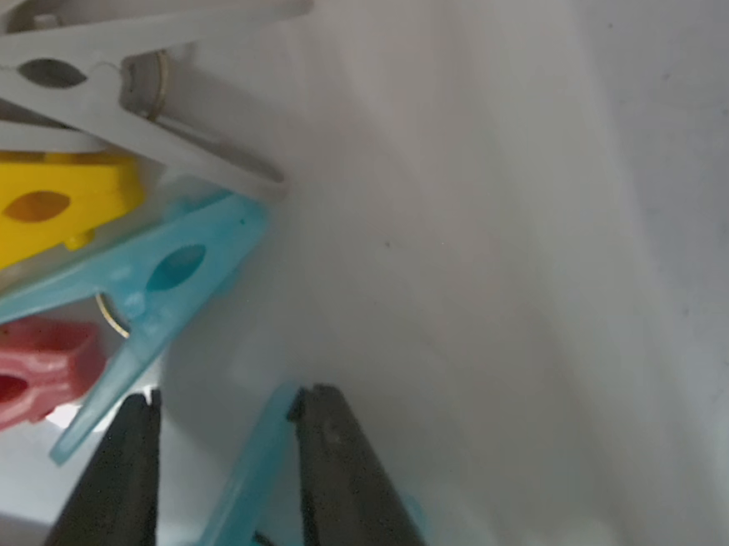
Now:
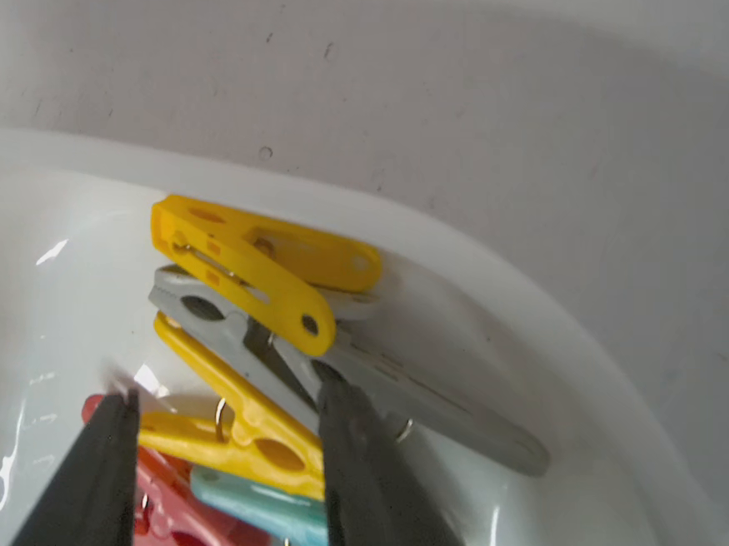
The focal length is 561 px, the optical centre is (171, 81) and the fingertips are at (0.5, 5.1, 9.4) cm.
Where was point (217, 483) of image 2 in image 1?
out of view
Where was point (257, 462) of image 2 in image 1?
[17, 233]
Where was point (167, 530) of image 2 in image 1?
out of view
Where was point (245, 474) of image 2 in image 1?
[11, 259]
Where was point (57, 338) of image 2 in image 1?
out of view
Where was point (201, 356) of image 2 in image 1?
out of view
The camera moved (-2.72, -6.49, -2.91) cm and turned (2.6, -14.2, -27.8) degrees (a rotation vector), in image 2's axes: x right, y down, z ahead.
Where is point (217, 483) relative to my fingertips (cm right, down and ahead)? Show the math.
Match in image 1: out of view, so can't triangulate
Estimated depth ≈ 13.6 cm
Right of the camera ≈ 1.1 cm
Down from the camera ≈ 9.1 cm
From the fingertips = (right, down, depth) − fingertips = (1.1, 9.1, 13.6) − (0.5, 5.1, 9.4) = (0.6, 4.0, 4.2) cm
Between the fingers? no
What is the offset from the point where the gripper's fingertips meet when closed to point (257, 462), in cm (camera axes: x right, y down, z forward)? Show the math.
Match in image 1: (17, 233)
Lens distortion: small
Without the rotation = (17, 233) rotated by (-2.6, 14.2, 27.8) degrees = (98, 198)
Shift in y = 198 − 462 = -264 px
Pixels from centre = 198 − 81 = 117 px
Depth = (focal length × move down − pixels from centre × move ahead) / shift = (561 × (-6.49) − 117 × (-2.91)) / (-264) = (-3640.89 − (-340.47)) / (-264) = -3300.42 / (-264) = 12.5 cm
Right of the camera ≈ 1.9 cm
Down from the camera ≈ 7.9 cm
From the fingertips = (right, down, depth) − fingertips = (1.9, 7.9, 12.5) − (0.5, 5.1, 9.4) = (1.4, 2.8, 3.1) cm
Between the fingers? no
